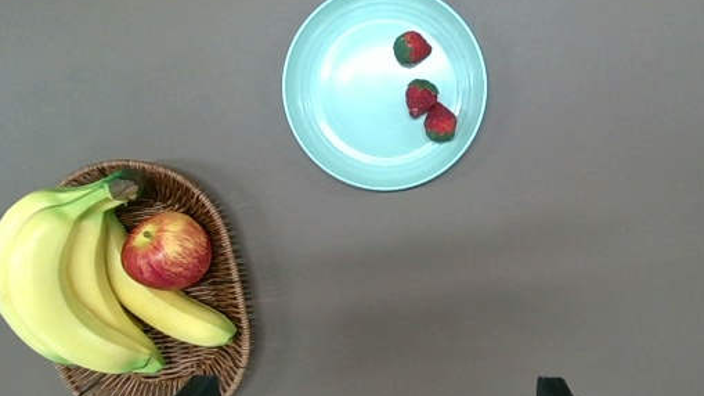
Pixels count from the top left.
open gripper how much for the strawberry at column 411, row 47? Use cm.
3.3cm
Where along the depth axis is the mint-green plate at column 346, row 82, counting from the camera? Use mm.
532mm
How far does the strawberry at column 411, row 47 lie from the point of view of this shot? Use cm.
51.0cm
